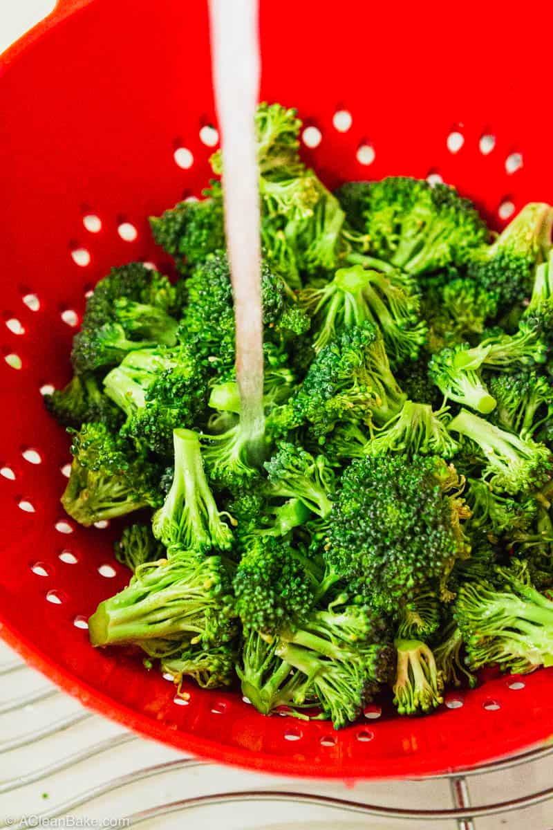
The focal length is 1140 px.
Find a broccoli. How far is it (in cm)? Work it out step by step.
Position in the image: (397, 528)
Endpoints: (375, 606), (415, 456)
Size in pixels = sqrt((415 - 375)^2 + (606 - 456)^2) = 155 px
Real size: about 5.3 cm
Distance from the camera = focal length * real size / size in pixels = 1140 * 5.3 / 155 = 39.0 cm
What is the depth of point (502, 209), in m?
0.506
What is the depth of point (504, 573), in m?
0.423
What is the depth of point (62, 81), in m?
0.445
